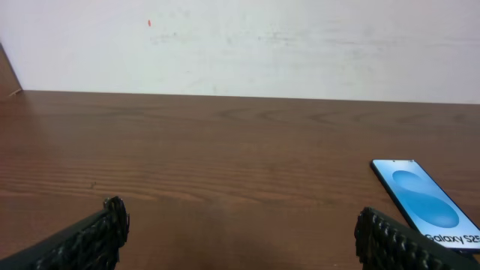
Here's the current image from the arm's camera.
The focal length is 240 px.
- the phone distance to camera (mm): 297
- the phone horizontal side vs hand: right
